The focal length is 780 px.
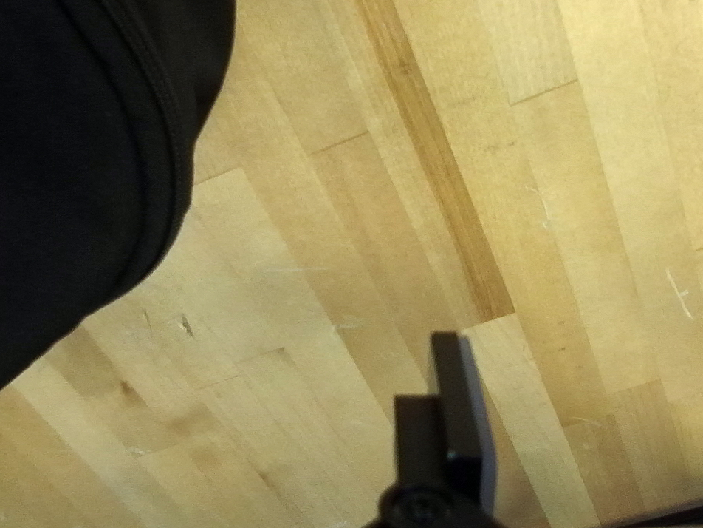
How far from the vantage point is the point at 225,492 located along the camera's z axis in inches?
17.67

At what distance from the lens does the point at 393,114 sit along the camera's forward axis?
1.048ft

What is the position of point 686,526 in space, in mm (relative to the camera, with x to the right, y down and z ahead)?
(203, 159, 453)

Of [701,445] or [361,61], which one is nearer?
[361,61]

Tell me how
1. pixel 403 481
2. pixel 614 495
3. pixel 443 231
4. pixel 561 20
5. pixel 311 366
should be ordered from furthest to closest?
1. pixel 614 495
2. pixel 311 366
3. pixel 443 231
4. pixel 561 20
5. pixel 403 481

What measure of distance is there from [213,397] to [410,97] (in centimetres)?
19.3

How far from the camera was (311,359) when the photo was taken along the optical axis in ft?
1.29

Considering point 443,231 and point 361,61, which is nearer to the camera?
point 361,61

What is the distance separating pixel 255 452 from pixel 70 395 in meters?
0.10

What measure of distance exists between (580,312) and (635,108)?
0.10 metres

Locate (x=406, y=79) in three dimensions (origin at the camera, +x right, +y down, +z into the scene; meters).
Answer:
(0.022, -0.073, 0.311)

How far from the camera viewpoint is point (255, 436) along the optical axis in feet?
1.39

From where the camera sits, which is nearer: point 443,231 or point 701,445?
point 443,231

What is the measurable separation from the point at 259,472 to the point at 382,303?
140 millimetres

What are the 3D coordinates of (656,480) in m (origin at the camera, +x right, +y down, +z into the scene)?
(0.179, 0.127, 0.441)

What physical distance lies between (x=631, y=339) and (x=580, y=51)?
0.15m

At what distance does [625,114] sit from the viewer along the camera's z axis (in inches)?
12.54

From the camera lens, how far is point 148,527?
467mm

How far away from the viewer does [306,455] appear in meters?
0.43

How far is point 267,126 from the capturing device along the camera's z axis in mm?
323

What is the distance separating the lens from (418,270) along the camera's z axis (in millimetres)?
361

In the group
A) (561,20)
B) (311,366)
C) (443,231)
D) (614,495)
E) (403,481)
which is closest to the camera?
(403,481)

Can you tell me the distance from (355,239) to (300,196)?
33 mm
